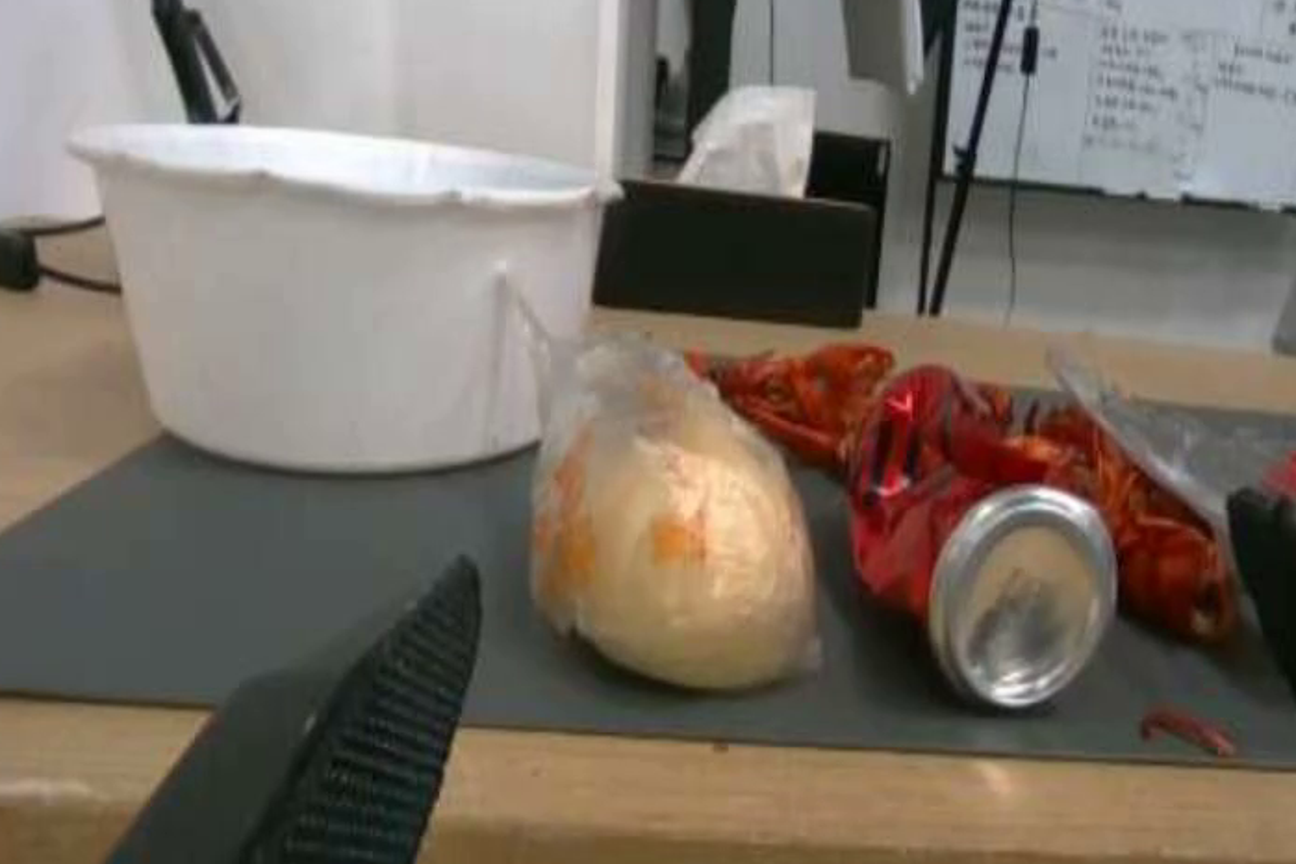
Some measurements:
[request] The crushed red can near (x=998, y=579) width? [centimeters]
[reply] 5.4
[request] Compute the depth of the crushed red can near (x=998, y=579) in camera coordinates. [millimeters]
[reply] 242
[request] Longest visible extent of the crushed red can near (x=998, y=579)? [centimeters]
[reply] 11.3
